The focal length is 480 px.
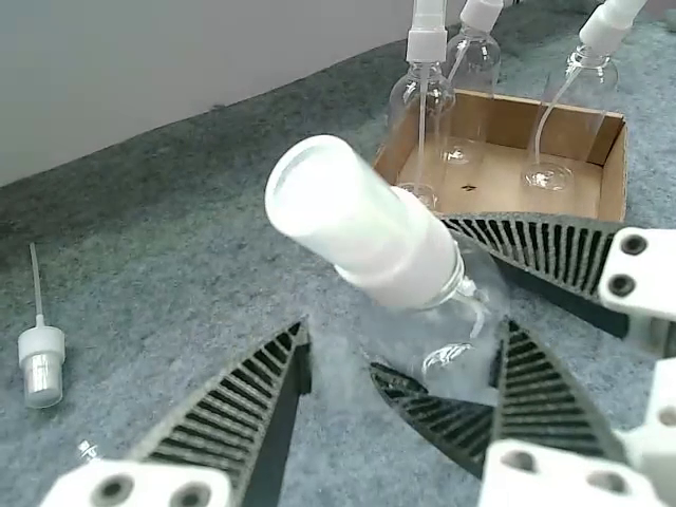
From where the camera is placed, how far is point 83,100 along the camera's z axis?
401 mm

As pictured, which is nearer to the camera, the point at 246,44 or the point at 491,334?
the point at 491,334

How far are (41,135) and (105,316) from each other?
19.5 centimetres

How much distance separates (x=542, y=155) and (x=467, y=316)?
0.268m

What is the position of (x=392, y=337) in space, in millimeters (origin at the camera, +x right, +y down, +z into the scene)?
(15, 23, 129)

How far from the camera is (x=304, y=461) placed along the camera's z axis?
233mm

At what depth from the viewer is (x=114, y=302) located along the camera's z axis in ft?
1.015

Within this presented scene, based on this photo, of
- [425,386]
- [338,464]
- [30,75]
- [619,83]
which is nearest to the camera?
[425,386]

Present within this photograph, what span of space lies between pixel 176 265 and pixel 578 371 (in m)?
0.256

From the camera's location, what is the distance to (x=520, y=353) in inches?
4.24

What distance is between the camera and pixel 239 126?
444 millimetres

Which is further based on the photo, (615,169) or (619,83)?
(619,83)

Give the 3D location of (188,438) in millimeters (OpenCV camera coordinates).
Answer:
(-25, 32, 81)

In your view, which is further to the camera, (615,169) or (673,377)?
(615,169)

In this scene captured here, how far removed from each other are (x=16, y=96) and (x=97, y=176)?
0.268 feet

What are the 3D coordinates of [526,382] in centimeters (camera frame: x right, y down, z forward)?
(3.9, 2.7, 9.8)

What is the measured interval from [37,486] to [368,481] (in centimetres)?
16.1

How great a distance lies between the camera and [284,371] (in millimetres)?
99

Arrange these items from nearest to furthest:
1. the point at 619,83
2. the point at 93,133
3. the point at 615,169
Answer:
1. the point at 615,169
2. the point at 93,133
3. the point at 619,83

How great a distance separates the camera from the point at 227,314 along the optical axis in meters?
0.298

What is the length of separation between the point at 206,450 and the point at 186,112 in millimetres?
430

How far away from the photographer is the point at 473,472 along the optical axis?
116 mm

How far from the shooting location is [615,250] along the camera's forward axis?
0.109 meters
